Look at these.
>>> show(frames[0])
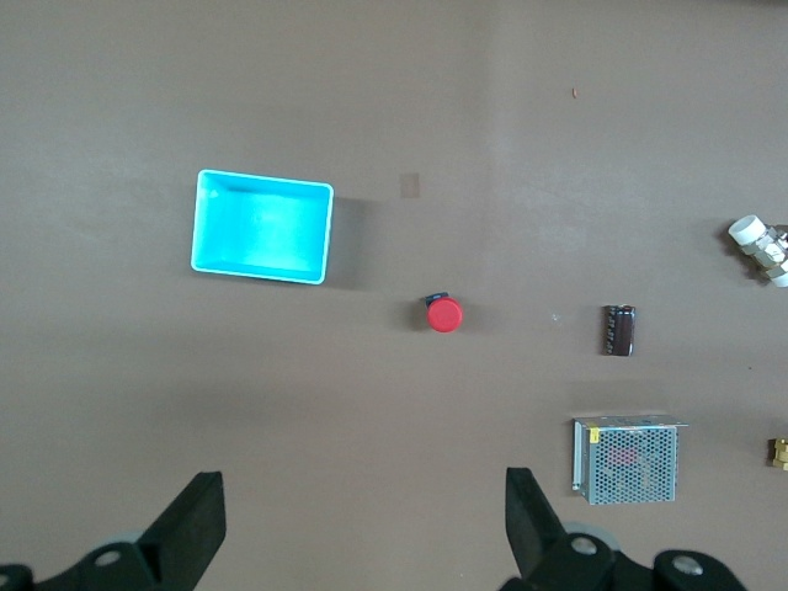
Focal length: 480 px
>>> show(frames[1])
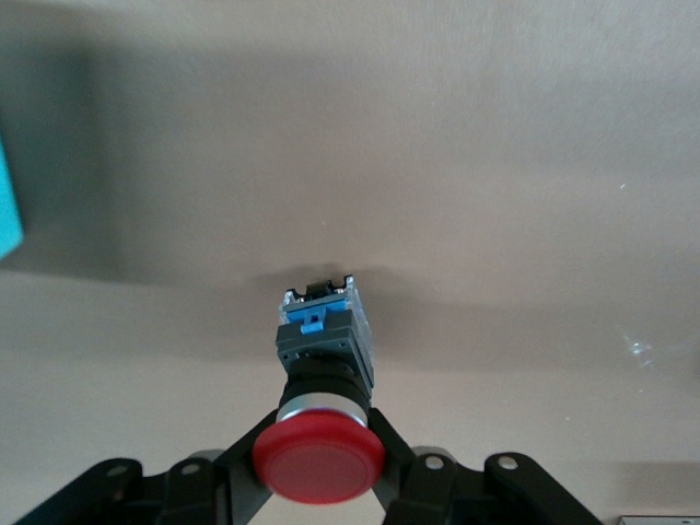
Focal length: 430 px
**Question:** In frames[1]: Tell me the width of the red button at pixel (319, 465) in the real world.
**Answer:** about 0.038 m

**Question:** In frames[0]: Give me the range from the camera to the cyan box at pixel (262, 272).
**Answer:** about 0.546 m

